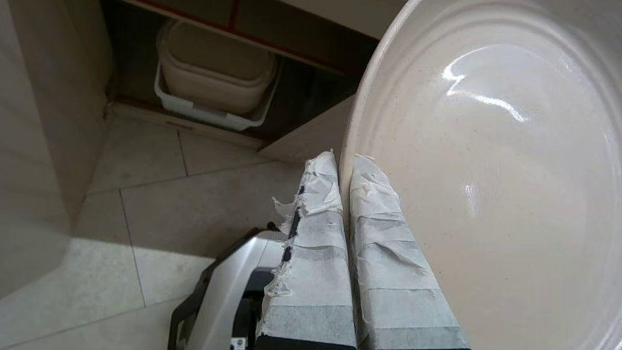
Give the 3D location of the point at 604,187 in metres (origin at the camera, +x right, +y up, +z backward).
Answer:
(0.131, -0.006, -0.173)

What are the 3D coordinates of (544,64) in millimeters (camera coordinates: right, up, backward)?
(96, 45, -162)

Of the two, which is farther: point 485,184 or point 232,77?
point 232,77

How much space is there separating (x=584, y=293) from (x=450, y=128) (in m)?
0.095

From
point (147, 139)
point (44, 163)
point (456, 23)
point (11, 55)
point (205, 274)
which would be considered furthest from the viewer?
point (147, 139)

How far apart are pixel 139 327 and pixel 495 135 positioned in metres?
1.081

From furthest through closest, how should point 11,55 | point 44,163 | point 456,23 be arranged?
point 44,163
point 11,55
point 456,23

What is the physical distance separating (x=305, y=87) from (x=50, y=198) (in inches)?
24.60

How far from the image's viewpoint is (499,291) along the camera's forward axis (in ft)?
0.515

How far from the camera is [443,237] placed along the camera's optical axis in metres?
0.151

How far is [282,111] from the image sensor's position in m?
1.046

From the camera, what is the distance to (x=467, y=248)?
0.505ft

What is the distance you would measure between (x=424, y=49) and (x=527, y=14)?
46 mm

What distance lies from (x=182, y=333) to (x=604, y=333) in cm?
84.2

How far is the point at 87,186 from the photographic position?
0.956m

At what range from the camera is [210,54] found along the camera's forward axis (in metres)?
0.776

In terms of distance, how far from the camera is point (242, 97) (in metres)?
0.833

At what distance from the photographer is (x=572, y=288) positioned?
6.55 inches

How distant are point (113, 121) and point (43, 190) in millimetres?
449

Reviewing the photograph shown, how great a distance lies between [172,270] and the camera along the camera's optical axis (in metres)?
1.059

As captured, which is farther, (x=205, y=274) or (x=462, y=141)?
(x=205, y=274)

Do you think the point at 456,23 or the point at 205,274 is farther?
the point at 205,274

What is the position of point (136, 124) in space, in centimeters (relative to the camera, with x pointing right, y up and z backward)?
(-47.4, 13.6, -106.6)
